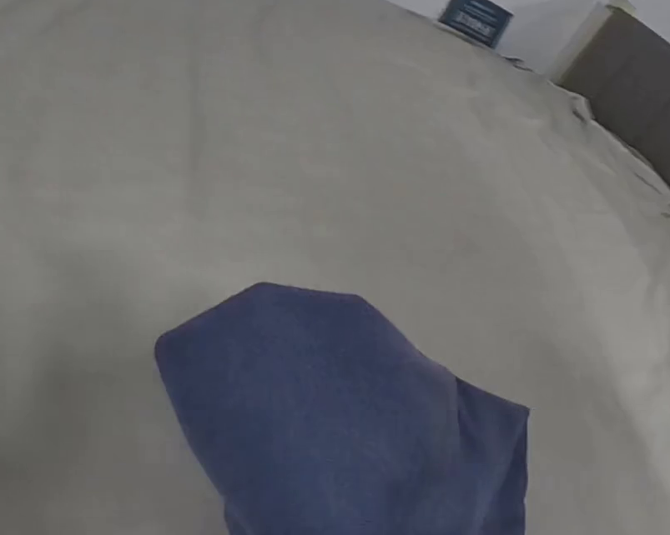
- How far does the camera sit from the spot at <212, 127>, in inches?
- 13.7 in.
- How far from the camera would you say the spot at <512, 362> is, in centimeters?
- 32.2 cm.
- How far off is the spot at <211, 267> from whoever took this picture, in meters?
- 0.259 m.
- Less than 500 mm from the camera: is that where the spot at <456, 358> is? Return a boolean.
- True
